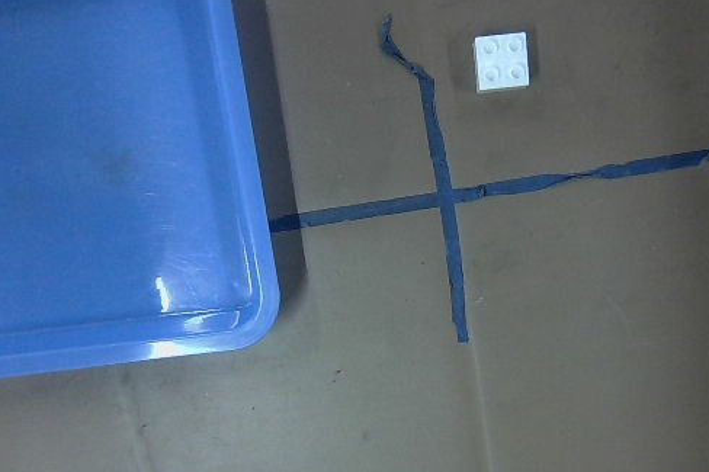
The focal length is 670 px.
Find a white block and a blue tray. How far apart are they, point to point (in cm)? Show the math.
White block: pixel (503, 68), depth ≈ 42.2 cm
Blue tray: pixel (125, 249), depth ≈ 45.8 cm
Difference across the image ≈ 27.8 cm
Depth difference = 45.8 − 42.2 = 3.6 cm
Total distance = √(difference across the image² + depth difference²) = √(27.8² + 3.6²) = 28.0 cm
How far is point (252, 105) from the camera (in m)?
0.440
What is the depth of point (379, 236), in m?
0.461
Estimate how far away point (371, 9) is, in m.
0.430
